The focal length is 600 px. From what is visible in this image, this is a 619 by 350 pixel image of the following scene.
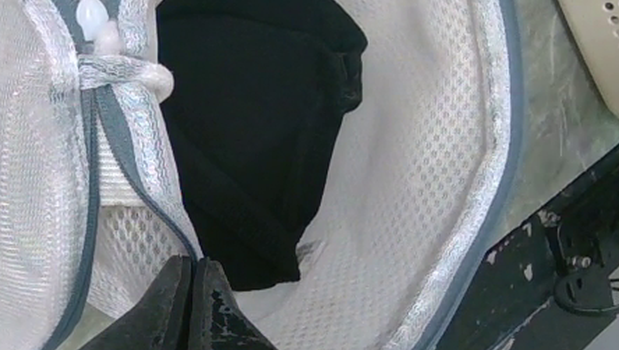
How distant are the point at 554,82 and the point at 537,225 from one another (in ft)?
0.34

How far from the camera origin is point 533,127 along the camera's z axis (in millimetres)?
452

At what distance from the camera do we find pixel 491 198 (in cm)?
22.1

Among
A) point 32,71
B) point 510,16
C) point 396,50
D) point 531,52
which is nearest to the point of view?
point 32,71

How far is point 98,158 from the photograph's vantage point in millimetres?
150

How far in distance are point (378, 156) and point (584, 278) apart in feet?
0.98

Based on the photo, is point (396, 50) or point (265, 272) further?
point (265, 272)

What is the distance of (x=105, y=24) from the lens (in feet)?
0.48

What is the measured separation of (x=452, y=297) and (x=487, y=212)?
0.03 m

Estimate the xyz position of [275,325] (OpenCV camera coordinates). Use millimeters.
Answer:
(-14, 58, 230)

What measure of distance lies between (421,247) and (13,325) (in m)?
0.14

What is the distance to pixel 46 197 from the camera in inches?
5.85

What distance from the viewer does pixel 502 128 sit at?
228 mm

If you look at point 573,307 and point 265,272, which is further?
point 573,307

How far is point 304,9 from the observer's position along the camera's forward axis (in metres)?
0.26

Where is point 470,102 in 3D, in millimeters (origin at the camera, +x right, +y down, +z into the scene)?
(58, -26, 234)

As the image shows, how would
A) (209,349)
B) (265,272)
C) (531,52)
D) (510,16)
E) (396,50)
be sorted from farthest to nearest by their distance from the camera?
(531,52)
(265,272)
(396,50)
(510,16)
(209,349)

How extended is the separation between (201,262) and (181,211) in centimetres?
2.3

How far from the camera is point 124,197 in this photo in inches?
6.08

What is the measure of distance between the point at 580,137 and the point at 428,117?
288mm

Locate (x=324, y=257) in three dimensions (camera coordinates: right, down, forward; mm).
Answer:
(5, 35, 260)

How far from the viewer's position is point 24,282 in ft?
0.52

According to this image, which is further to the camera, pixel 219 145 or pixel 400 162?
pixel 219 145
